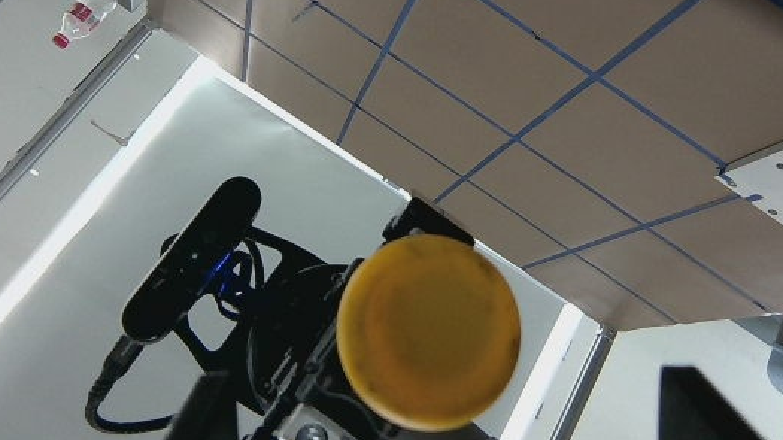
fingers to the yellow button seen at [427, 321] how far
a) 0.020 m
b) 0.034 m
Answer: b
